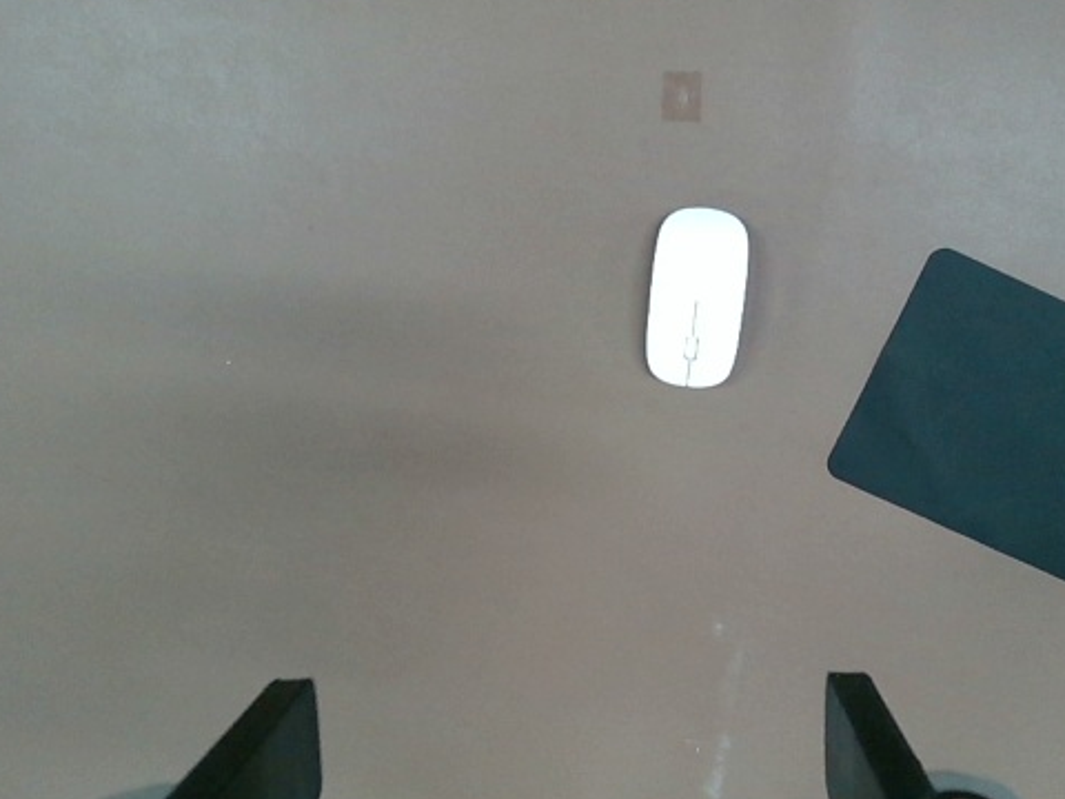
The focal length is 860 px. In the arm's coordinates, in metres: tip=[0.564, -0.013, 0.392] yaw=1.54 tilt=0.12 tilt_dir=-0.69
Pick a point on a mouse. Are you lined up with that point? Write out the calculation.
Mouse: at (700, 258)
Where the gripper would land: (659, 353)
Gap right in the image ≈ 0.025 m
Gap up in the image ≈ 0.059 m
Image right, in the arm's axes = (cos(yaw), sin(yaw)) = (cos(1.54), sin(1.54)) = (0.031, 1.000)
Image up, in the arm's axes = (-sin(yaw), cos(yaw)) = (-1.000, 0.031)
Move = gap right * image right + gap up * image up = 0.025 * (0.031, 1.000) + 0.059 * (-1.000, 0.031) = (-0.058, 0.027) m
Goal = tip + move = (0.564, -0.013) + (-0.058, 0.027) = (0.506, 0.014) m
Length of the move = sqrt((-0.058)^2 + 0.027^2) = 0.064 m
Lined up (within 0.02 m)? 0.064 >= 0.02, so no
